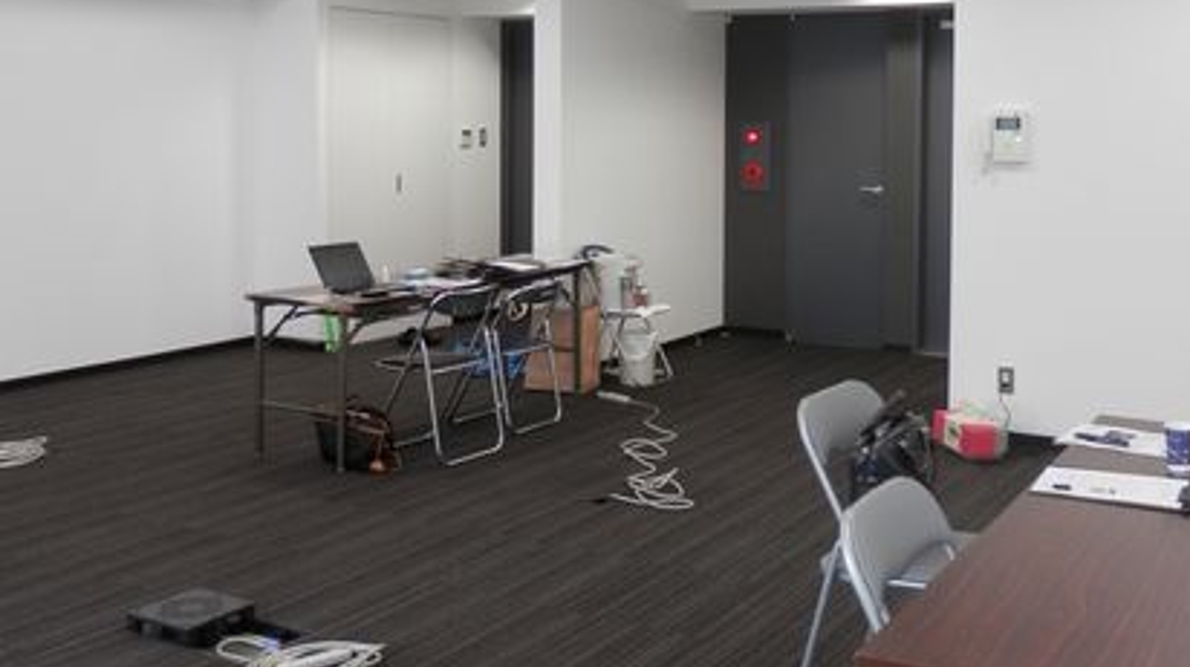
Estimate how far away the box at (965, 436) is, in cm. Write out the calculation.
Opposite edges: (931, 429), (1008, 444)
Physical span ≈ 34.6 cm
Span in the image = √((1008 - 931)² + (444 - 429)²) = 78 px
Focal length ≈ 1330 px
Distance = focal length × physical span / span in the image = 1330 × 34.6 / 78 = 590.0 cm
